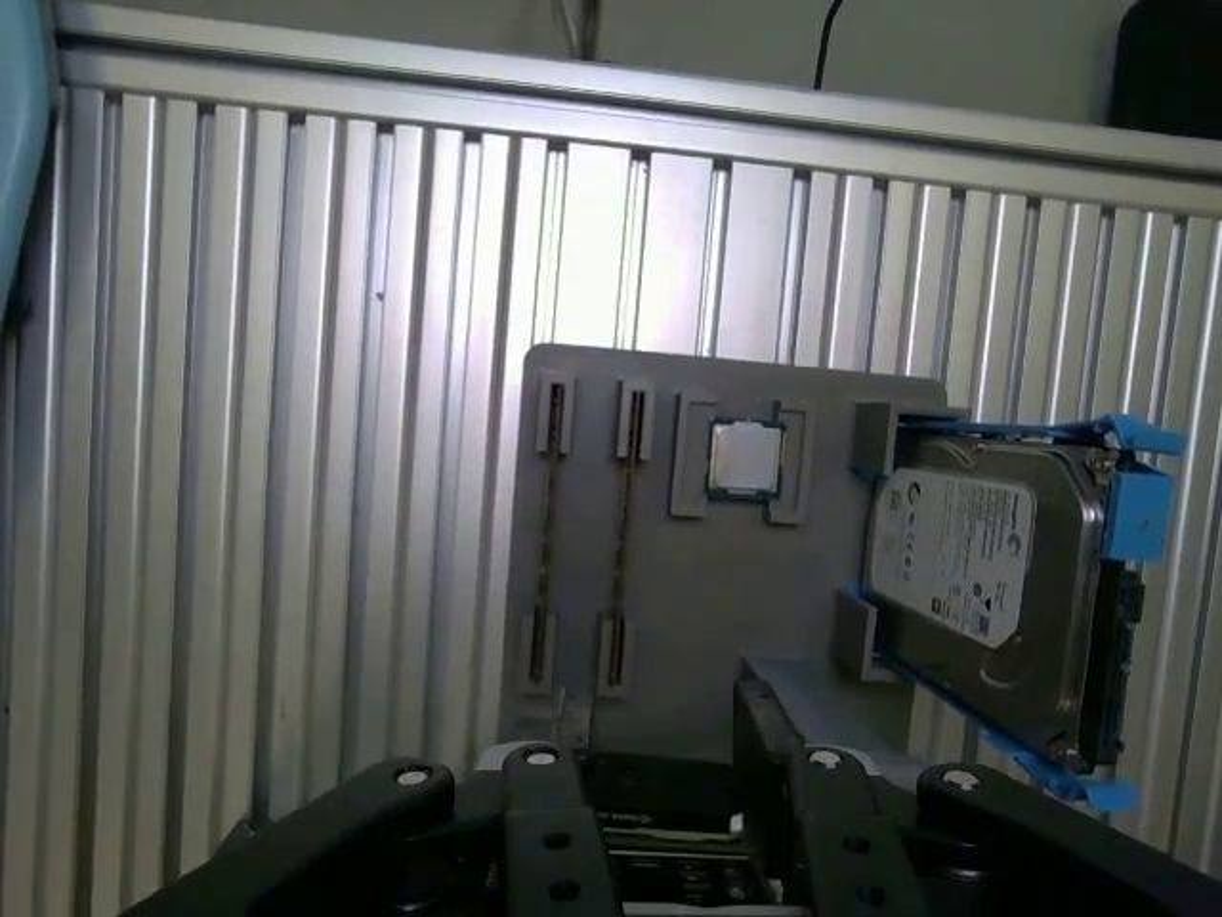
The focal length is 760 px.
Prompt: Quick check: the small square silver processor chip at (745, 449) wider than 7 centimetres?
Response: No.

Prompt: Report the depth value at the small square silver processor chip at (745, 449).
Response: 35.0 centimetres.

